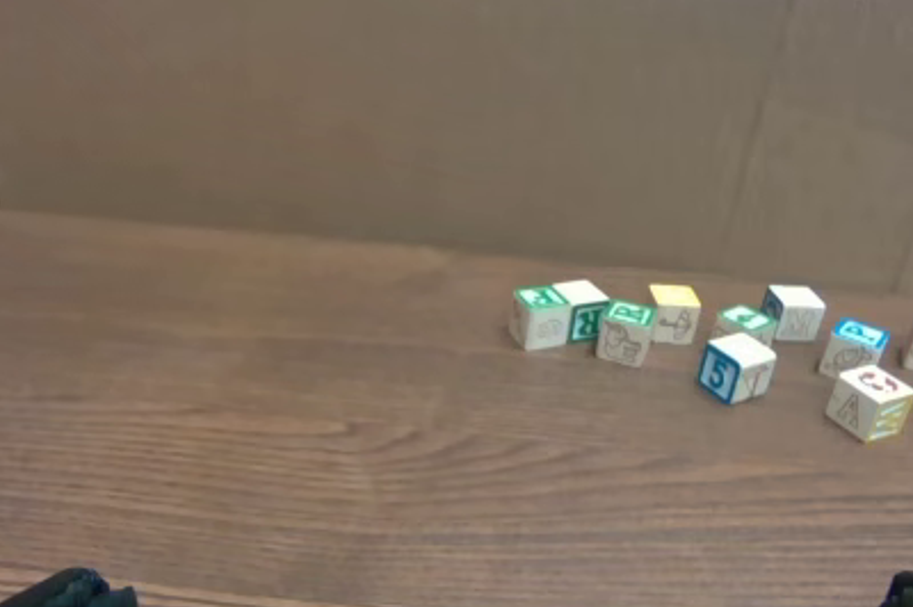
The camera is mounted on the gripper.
Query: Is the cropped cube at (736, 373) more than 10 centimetres wide? Answer yes or no.
Result: no
Query: which way should the cropped cube at (736, 373) move sideways to be horizontally centered in the image? one word please.
Result: left
